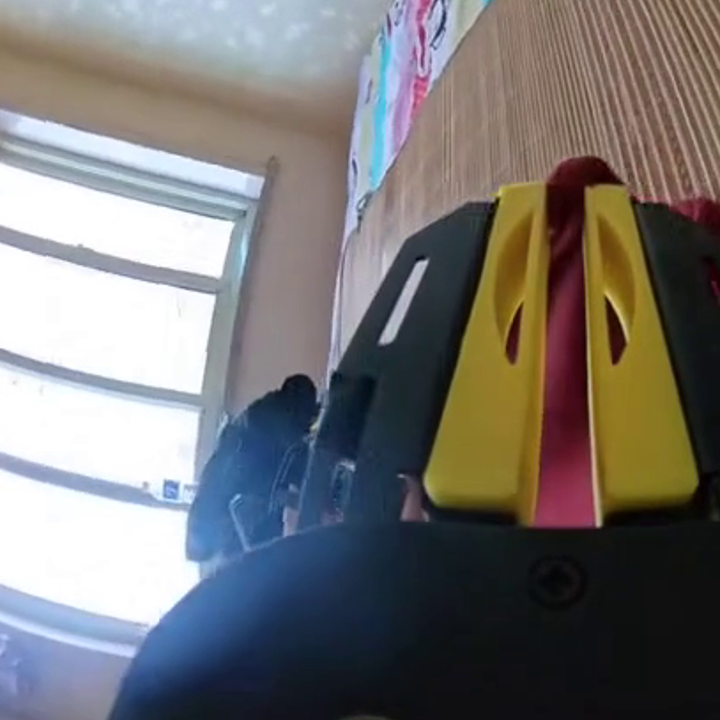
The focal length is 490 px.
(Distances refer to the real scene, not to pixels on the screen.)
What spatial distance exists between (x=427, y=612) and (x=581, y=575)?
0.017 metres

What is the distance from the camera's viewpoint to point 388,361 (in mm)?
84

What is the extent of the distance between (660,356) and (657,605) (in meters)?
0.040

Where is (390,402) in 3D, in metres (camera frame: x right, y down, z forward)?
(0.004, 0.006, 0.079)

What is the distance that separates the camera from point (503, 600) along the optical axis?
0.170 feet

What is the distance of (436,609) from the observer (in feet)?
0.176

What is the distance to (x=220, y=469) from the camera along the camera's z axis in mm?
876

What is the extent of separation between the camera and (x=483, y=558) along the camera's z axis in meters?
0.055

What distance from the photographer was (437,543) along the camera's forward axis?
0.191 feet

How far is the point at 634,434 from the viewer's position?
0.209 feet

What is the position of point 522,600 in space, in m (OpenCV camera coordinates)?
(0.015, 0.027, 0.051)

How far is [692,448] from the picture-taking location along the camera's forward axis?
5.9cm

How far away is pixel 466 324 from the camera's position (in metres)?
0.085

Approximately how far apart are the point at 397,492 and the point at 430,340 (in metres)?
0.026

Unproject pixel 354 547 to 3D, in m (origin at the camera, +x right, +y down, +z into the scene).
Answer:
(-0.002, 0.022, 0.061)
